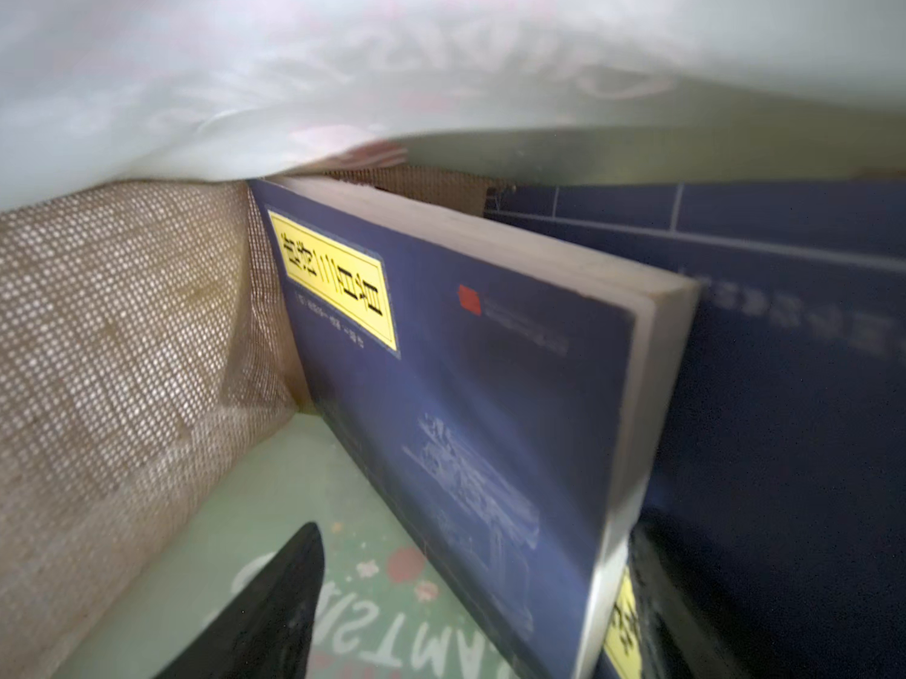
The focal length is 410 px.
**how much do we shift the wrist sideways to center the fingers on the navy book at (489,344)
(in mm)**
right 2 mm

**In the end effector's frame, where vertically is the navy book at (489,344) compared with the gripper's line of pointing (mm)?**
up 39 mm

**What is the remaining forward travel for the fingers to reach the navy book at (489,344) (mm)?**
19 mm

